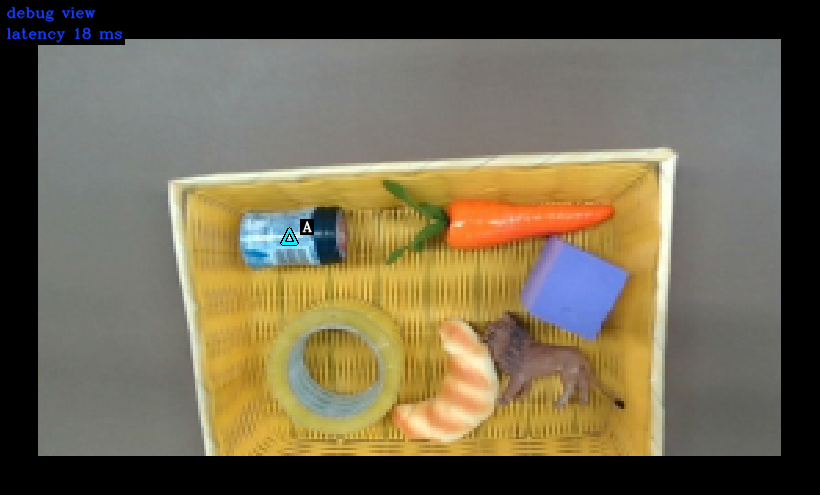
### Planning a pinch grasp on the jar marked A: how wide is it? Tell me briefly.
About 4.4 centimetres.

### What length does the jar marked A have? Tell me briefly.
8.4 centimetres.

